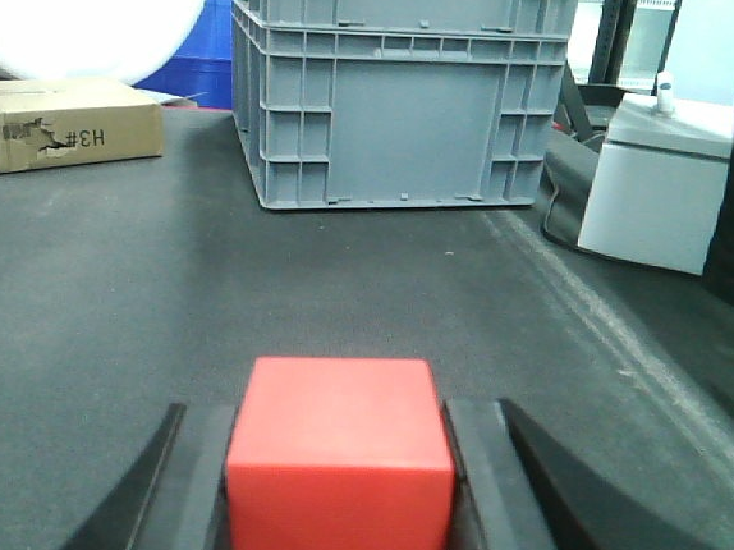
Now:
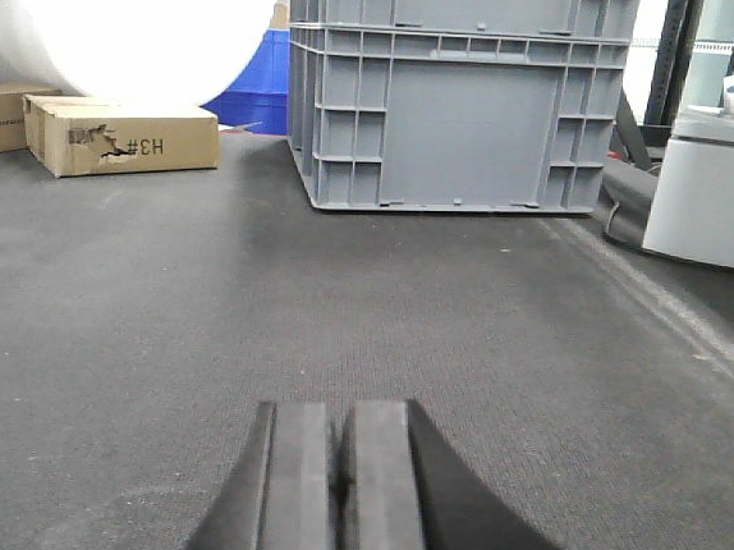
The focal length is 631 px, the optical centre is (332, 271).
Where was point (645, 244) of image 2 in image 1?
[579, 243]
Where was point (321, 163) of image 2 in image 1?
[268, 163]
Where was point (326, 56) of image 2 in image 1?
[269, 57]
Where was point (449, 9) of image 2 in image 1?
[392, 8]
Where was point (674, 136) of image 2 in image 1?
[608, 140]
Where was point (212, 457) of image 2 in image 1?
hidden
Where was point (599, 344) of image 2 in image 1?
[532, 362]
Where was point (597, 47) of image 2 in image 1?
[538, 44]
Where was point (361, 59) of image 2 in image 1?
[304, 60]
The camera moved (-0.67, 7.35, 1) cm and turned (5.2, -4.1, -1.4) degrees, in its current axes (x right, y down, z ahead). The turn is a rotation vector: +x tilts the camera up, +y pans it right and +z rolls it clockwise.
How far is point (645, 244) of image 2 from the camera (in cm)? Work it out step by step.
In image 1: (579, 243)
Lens distortion: small
Without the rotation = (579, 243) rotated by (-5.2, 4.1, 1.4) degrees = (633, 307)
Parallax in y = 307 − 244 = 63 px
Pixels from centre = 307 − 271 = 36 px
Depth = (focal length × move down − pixels from centre × move ahead) ÷ parallax = (631 × 7.35 − 36 × 1) ÷ 63 = (4637.85 − 36) ÷ 63 = 4601.85 ÷ 63 = 73.0 cm
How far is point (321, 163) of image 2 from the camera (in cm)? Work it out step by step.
In image 1: (268, 163)
Lens distortion: small
Without the rotation = (268, 163) rotated by (-5.2, 4.1, 1.4) degrees = (316, 221)
Parallax in y = 221 − 163 = 58 px
Pixels from centre = 221 − 271 = -50 px
Depth = (focal length × move down − pixels from centre × move ahead) ÷ parallax = (631 × 7.35 − (-50) × 1) ÷ 58 = (4637.85 − (-50)) ÷ 58 = 4687.85 ÷ 58 = 80.8 cm
